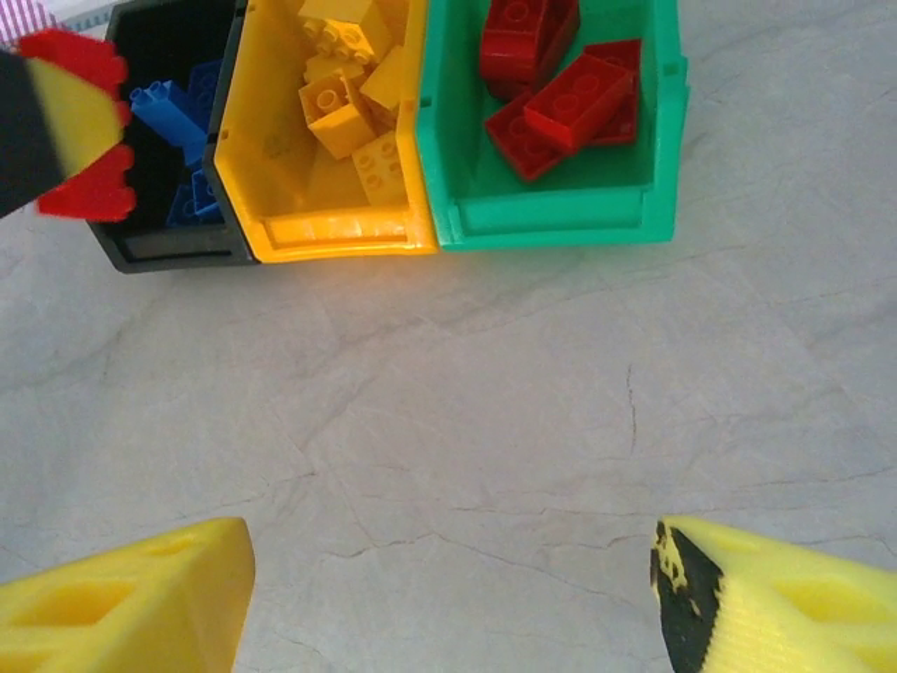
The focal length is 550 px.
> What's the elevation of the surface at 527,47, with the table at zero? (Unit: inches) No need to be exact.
2in.
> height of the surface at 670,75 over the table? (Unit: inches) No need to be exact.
3in.
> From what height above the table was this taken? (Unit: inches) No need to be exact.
12in.
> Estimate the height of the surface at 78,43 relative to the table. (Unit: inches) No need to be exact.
7in.
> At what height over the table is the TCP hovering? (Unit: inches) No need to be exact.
8in.
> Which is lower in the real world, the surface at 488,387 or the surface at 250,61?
The surface at 488,387.
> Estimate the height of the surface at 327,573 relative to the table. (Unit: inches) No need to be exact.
0in.
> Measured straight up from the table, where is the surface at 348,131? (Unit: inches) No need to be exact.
1in.
